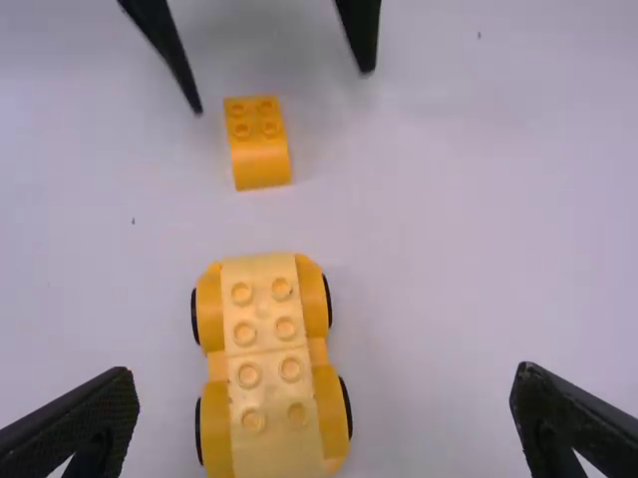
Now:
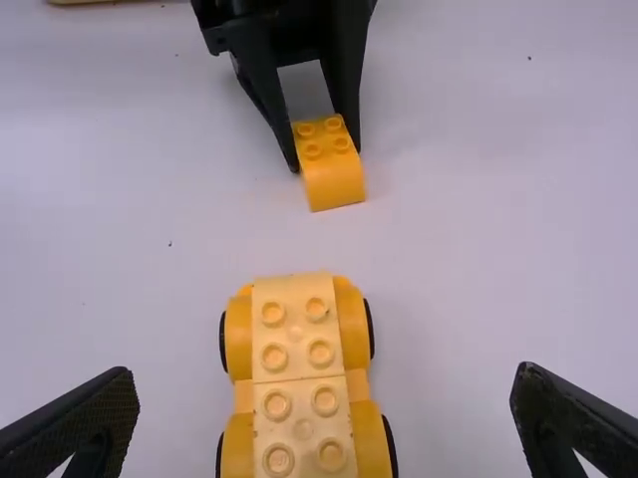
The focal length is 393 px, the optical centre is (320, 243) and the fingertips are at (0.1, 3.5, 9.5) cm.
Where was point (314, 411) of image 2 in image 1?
[281, 378]
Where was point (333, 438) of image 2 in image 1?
[298, 400]
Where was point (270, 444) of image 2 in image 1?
[244, 408]
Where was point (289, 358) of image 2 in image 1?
[258, 334]
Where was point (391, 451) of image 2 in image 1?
[347, 407]
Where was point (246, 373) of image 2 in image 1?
[218, 347]
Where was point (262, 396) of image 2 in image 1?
[235, 368]
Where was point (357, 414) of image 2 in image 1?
[318, 378]
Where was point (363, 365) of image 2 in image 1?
[322, 335]
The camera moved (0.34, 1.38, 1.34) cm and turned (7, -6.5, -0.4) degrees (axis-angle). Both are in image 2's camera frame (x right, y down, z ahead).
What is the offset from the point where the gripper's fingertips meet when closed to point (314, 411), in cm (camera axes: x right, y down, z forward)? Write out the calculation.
In image 1: (281, 378)
Lens distortion: small
Corrected for the turn = (281, 378) rotated by (-7, 6.5, 0.4) degrees = (324, 433)
Parallax in y = 433 - 411 = 22 px
Pixels from centre = 433 - 243 = 190 px
Depth = (focal length * move down - pixels from centre * move ahead) / parallax = (393 * 1.38 - 190 * 1.34) / 22 = (542.34 - 254.6) / 22 = 287.74 / 22 = 13.1 cm
Right of the camera = (x - centre x) * depth / focal length = (314 - 320) * 13.1 / 393 = -0.2 cm
Down from the camera = (y - centre y) * depth / focal length = (411 - 243) * 13.1 / 393 = 5.6 cm
Offset = (right, down, depth) - fingertips = (-0.2, 5.6, 13.1) - (0.1, 3.5, 9.5) = (-0.3, 2.1, 3.6) cm
Between the fingers? no
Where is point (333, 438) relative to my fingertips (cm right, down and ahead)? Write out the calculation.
In image 1: (298, 400)
Lens distortion: small
Corrected for the turn = (298, 400) rotated by (-7, 6.5, 0.4) degrees = (341, 459)
Parallax in y = 459 - 438 = 21 px
Pixels from centre = 459 - 243 = 216 px
Depth = (focal length * move down - pixels from centre * move ahead) / parallax = (393 * 1.38 - 216 * 1.34) / 21 = (542.34 - 289.44) / 21 = 252.9 / 21 = 12.0 cm
Right of the camera = (x - centre x) * depth / focal length = (333 - 320) * 12.0 / 393 = 0.4 cm
Down from the camera = (y - centre y) * depth / focal length = (438 - 243) * 12.0 / 393 = 6.0 cm
Offset = (right, down, depth) - fingertips = (0.4, 6.0, 12.0) - (0.1, 3.5, 9.5) = (0.3, 2.5, 2.5) cm
Between the fingers? no
